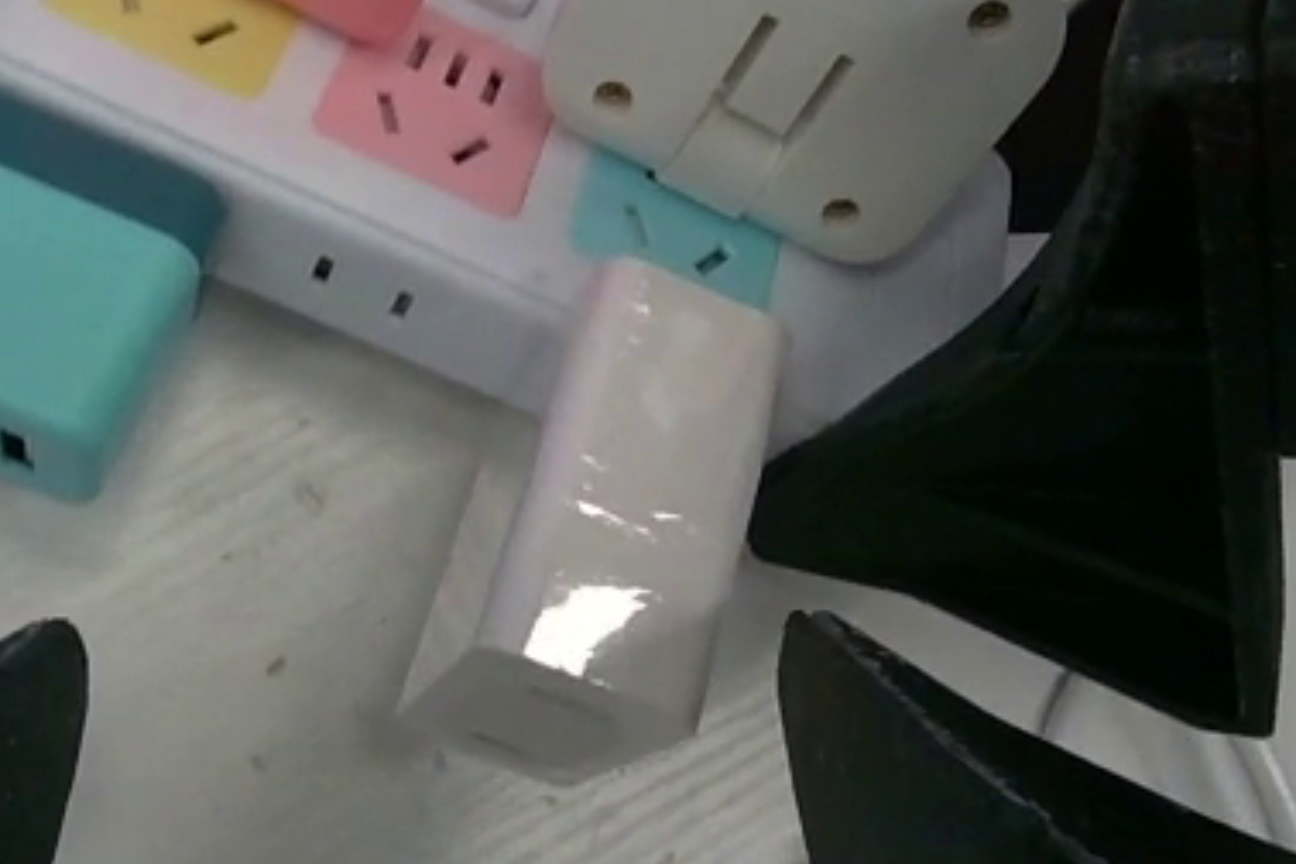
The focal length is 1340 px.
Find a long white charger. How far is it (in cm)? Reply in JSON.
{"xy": [598, 516], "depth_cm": 17.1}
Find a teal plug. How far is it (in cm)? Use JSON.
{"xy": [12, 317], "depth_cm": 16.5}
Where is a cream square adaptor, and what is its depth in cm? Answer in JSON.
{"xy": [797, 18], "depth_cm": 18.3}
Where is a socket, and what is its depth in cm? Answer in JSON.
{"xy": [385, 258], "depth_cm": 19.5}
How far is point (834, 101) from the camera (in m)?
0.192
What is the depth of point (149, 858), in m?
0.212
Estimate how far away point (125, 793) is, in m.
0.213
